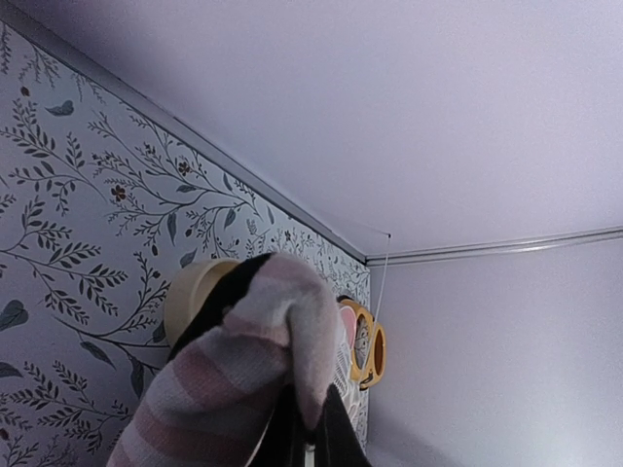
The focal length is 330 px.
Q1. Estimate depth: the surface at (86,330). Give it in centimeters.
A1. 21.8

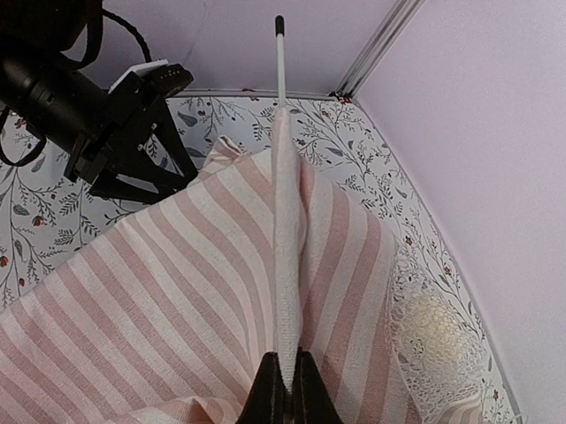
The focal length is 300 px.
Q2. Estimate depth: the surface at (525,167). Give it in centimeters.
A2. 35.1

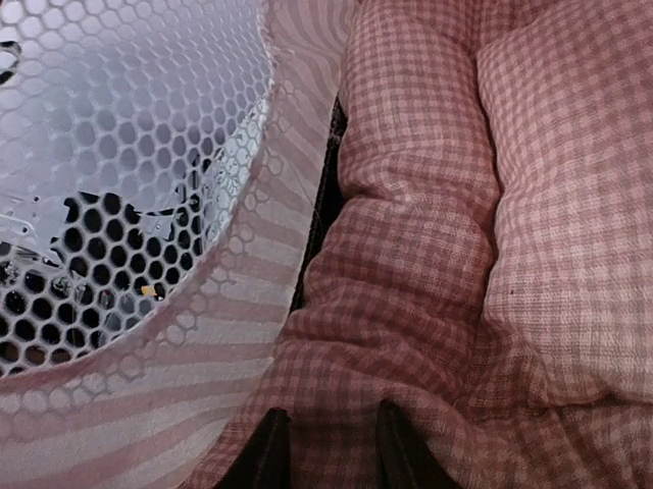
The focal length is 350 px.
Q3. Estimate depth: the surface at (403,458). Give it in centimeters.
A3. 6.8

